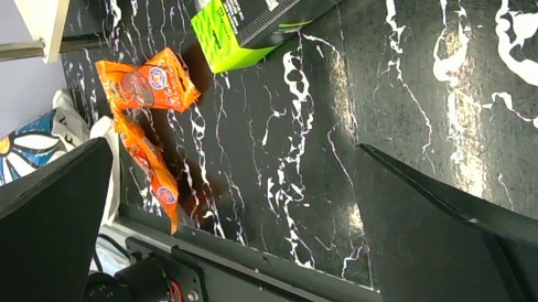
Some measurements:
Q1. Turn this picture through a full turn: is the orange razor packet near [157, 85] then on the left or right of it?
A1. left

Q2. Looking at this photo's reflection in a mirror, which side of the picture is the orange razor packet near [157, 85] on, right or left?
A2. right

